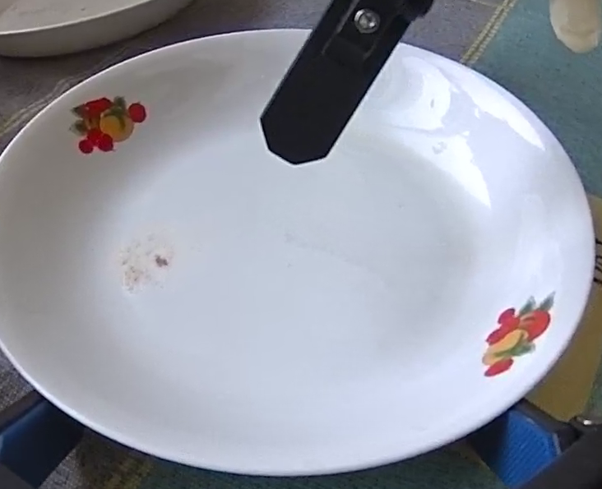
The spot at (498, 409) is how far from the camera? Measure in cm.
12.0 centimetres

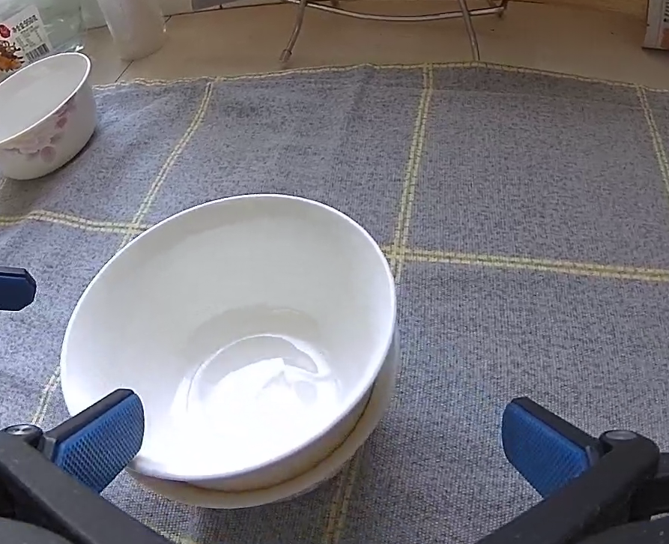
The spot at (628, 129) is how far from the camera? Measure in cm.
30.3 centimetres

